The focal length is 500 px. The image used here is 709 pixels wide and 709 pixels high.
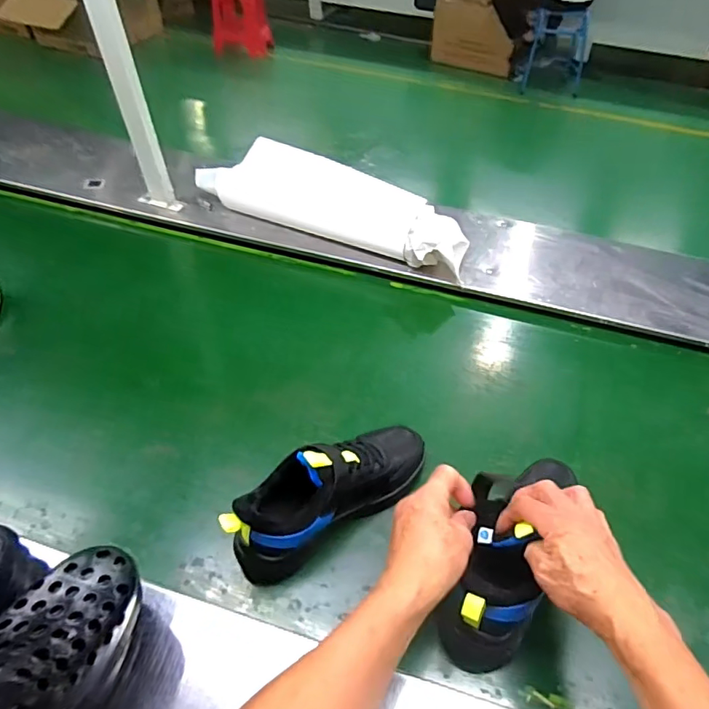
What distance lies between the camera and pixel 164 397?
67.9 cm

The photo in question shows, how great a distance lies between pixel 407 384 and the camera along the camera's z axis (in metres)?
0.721

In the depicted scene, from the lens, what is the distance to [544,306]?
809 mm

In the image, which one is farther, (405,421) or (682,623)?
(405,421)

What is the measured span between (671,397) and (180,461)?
2.220 ft

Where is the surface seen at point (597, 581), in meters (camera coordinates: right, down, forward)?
(0.192, 0.178, 0.371)

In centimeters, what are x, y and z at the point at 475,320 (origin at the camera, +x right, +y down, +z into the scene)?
(19.7, -5.4, 78.9)

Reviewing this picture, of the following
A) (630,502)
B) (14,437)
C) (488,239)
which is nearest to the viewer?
(630,502)

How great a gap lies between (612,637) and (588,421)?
37.6 centimetres

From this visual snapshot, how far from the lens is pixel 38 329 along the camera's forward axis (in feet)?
2.642

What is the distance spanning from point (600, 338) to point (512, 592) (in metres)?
0.488

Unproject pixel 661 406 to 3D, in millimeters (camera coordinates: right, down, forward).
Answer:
(445, 75, 679)

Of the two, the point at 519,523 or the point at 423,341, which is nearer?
the point at 519,523

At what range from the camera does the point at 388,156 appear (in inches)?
106.36

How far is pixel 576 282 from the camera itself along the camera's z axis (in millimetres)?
835

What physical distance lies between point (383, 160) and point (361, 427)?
233.0 centimetres

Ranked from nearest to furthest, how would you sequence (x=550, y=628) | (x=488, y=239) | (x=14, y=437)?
(x=550, y=628) → (x=14, y=437) → (x=488, y=239)

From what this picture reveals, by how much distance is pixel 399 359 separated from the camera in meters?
0.750

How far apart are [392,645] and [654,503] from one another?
41.0 centimetres

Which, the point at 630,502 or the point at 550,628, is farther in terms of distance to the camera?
the point at 630,502

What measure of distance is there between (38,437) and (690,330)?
941mm

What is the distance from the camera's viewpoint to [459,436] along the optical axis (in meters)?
0.671

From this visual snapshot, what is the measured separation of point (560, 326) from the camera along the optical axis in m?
0.781
